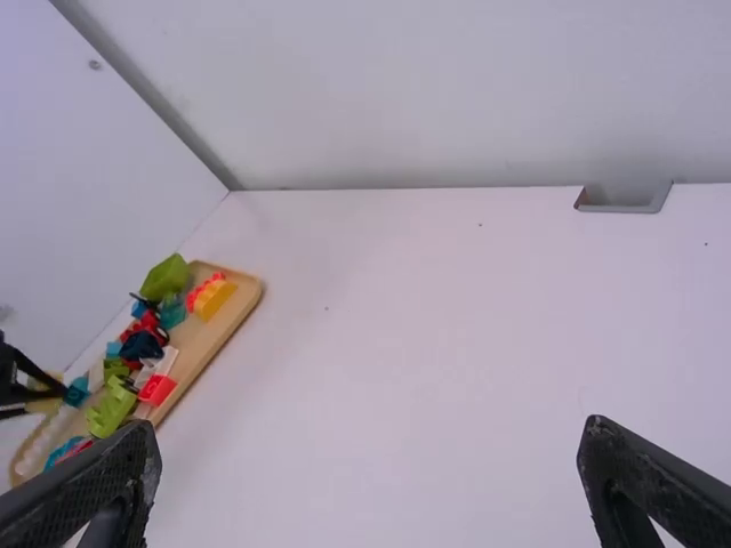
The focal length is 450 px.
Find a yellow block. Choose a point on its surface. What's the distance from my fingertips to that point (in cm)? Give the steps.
Where the fingertips would meet: pixel (370, 443), depth ≈ 9.5 cm
Yellow block: pixel (219, 290), depth ≈ 58.8 cm
Ahead = object depth - fingertip depth = 58.8 - 9.5 = 49.3 cm
Right of the fingertips ≈ -19.4 cm
Down from the fingertips ≈ -2.0 cm
Total distance = √(ahead² + right² + down²) = √(49.3² + (-19.4)² + (-2.0)²) = 53.0 cm
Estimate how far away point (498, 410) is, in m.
0.29
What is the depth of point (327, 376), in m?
0.40
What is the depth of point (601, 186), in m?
0.39
